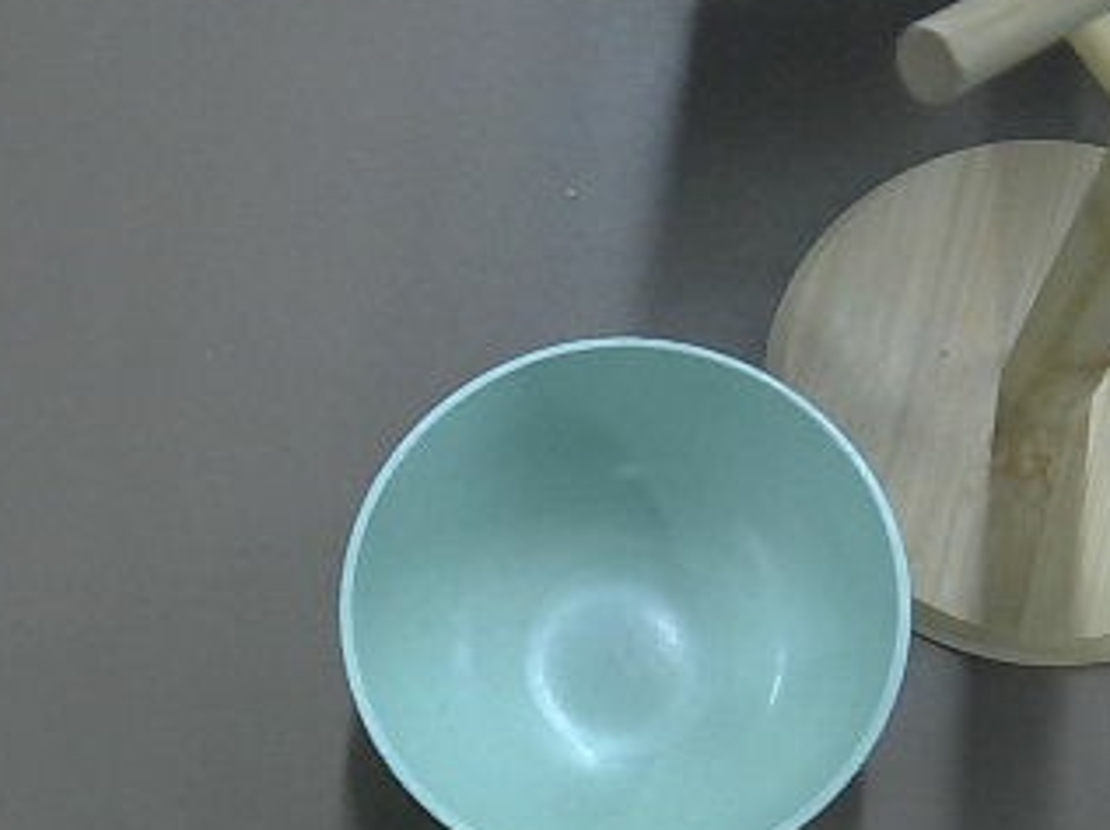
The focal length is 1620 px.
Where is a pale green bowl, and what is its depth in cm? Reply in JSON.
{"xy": [628, 597], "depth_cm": 43.2}
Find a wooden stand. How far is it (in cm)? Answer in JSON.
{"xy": [1097, 436], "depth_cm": 43.6}
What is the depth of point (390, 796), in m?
0.432
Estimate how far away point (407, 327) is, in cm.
46.8
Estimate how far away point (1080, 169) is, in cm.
45.9
